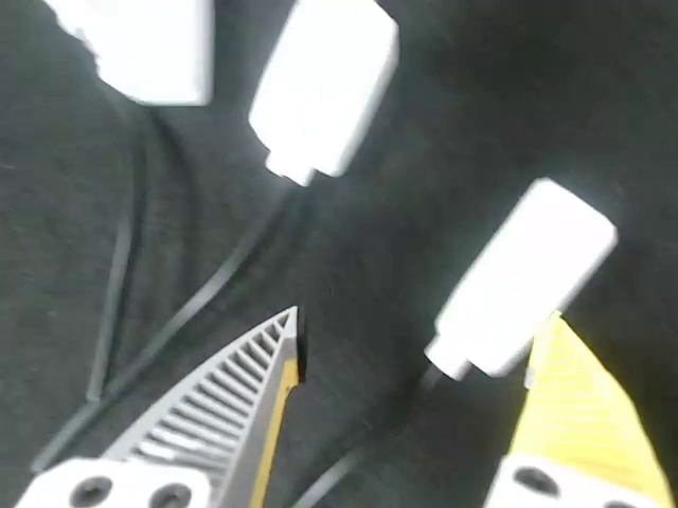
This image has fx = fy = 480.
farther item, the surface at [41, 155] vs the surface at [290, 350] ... the surface at [41, 155]
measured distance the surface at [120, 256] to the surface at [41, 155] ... 5 centimeters
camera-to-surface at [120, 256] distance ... 17 centimeters
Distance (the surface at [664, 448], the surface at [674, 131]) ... 10 centimeters
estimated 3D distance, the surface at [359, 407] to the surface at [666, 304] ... 10 centimeters
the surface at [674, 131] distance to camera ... 15 centimeters
